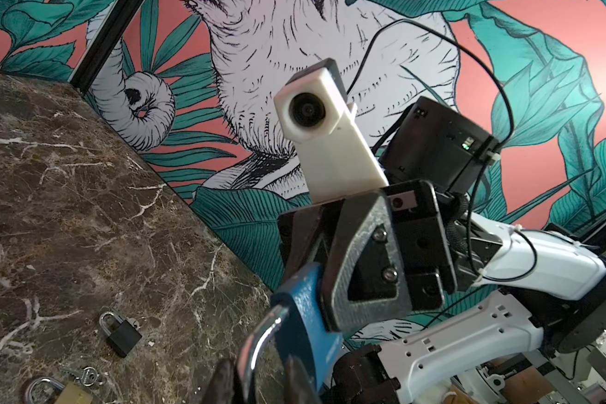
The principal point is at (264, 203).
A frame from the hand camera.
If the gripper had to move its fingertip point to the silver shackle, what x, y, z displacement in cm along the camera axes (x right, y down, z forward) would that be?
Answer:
(-0.2, -0.8, -0.7)
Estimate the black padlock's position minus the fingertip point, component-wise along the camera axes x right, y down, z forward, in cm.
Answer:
(-15.1, 9.5, 25.7)
